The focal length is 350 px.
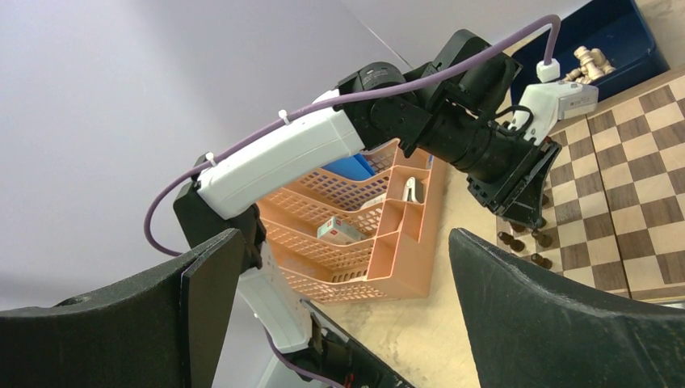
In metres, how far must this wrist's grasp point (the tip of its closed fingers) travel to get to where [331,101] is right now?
0.205

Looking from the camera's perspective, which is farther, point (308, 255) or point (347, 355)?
point (308, 255)

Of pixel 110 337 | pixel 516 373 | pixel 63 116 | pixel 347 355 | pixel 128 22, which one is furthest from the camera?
pixel 128 22

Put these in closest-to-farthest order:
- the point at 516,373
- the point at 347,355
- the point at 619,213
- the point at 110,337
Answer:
the point at 110,337
the point at 516,373
the point at 619,213
the point at 347,355

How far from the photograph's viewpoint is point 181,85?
2.504ft

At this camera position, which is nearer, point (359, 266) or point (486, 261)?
point (486, 261)

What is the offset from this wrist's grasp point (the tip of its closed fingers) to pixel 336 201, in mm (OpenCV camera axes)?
(-30, -11, 735)

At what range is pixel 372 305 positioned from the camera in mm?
690

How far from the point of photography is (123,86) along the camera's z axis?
71.3 cm

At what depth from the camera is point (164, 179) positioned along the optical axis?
755 mm

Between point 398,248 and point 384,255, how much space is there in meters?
0.057

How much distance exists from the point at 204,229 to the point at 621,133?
0.511 meters

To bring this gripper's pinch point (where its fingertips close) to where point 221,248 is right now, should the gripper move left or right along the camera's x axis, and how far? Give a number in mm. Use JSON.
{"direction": "left", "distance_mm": 43}

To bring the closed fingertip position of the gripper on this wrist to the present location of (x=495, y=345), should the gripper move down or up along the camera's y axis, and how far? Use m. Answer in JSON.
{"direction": "down", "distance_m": 0.028}

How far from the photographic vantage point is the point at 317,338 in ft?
1.889

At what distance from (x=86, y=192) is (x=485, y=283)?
811 mm

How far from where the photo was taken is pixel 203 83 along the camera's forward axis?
78.4 centimetres

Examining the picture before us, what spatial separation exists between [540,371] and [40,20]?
3.005ft

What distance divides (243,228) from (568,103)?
0.367 meters

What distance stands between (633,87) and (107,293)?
1.921 feet

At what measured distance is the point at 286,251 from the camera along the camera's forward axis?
0.800 m

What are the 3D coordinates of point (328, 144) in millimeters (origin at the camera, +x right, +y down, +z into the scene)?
(-20, -54, 345)

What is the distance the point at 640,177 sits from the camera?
0.388m

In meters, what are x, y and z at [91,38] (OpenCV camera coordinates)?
(-0.509, -0.319, 0.685)

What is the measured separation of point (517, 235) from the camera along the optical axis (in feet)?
1.571

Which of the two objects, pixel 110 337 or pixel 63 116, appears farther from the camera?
pixel 63 116

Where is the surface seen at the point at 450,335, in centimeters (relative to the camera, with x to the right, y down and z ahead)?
(14.9, 20.0, 51.4)
